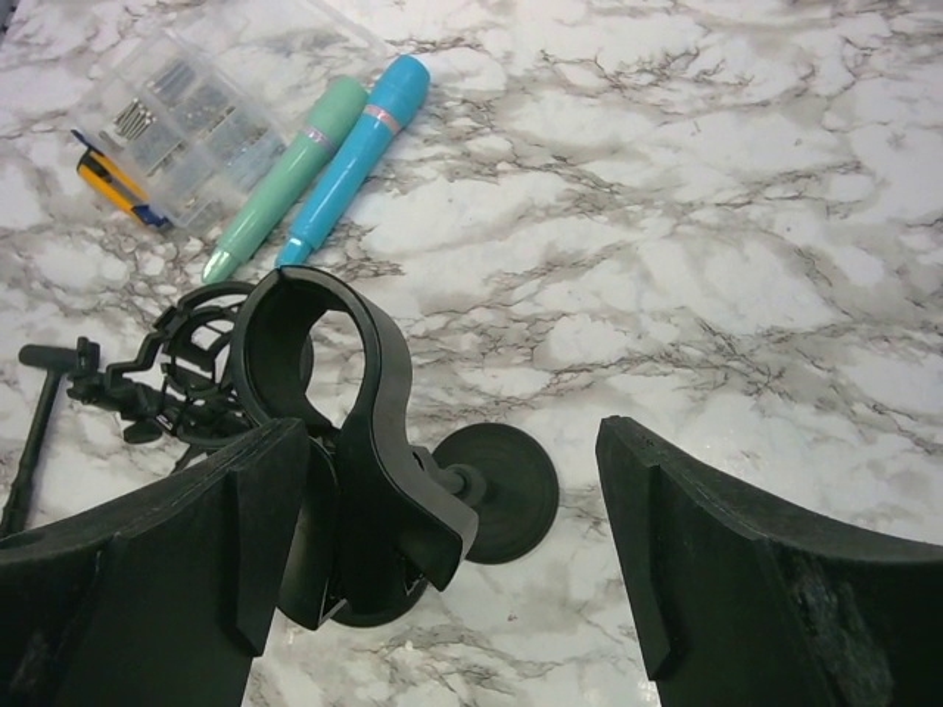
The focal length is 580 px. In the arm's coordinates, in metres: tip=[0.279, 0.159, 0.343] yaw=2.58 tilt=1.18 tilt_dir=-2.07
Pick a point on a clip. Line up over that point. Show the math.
Clip: pixel (335, 388)
Where the gripper would land: (529, 502)
Gap right in the image ≈ -0.166 m
Gap up in the image ≈ 0.101 m
Image right, in the arm's axes = (cos(yaw), sin(yaw)) = (cos(2.58), sin(2.58)) = (-0.846, 0.533)
Image up, in the arm's axes = (-sin(yaw), cos(yaw)) = (-0.533, -0.846)
Move = gap right × image right + gap up × image up = -0.166 × (-0.846, 0.533) + 0.101 × (-0.533, -0.846) = (0.087, -0.174) m
New position = tip + move = (0.279, 0.159) + (0.087, -0.174) = (0.366, -0.015) m
Distance to move = √(0.087² + (-0.174)²) = 0.195 m
Lined up to begin with (within 0.02 m)? 0.195 ≥ 0.02, so no
